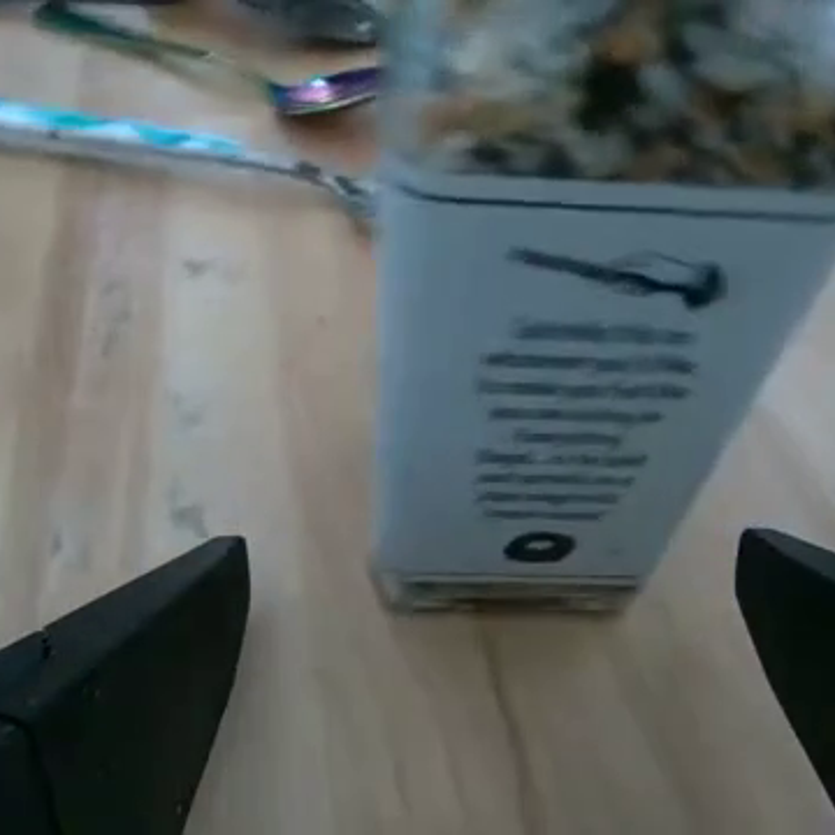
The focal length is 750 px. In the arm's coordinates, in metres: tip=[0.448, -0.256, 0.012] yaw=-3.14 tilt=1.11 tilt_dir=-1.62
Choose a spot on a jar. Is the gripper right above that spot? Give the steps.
Jar: at (599, 325)
Where the gripper would land: (488, 557)
Gap right in the image ≈ 0.001 m
Gap up in the image ≈ -0.009 m, ignoring height (the point only appears above the landing spot because of the viewpoint)
Image right, in the arm's axes = (cos(yaw), sin(yaw)) = (cos(-3.14), sin(-3.14)) = (-1.000, -0.002)
Image up, in the arm's axes = (-sin(yaw), cos(yaw)) = (0.002, -1.000)
Move = gap right · image right + gap up · image up = 0.001 · (-1.000, -0.002) + (-0.009) · (0.002, -1.000) = (-0.001, 0.009) m
New position = tip + move = (0.448, -0.256) + (-0.001, 0.009) = (0.447, -0.247) m
Distance to move = √((-0.001)² + 0.009²) = 0.009 m
Lined up (within 0.02 m)? 0.009 < 0.02, so yes
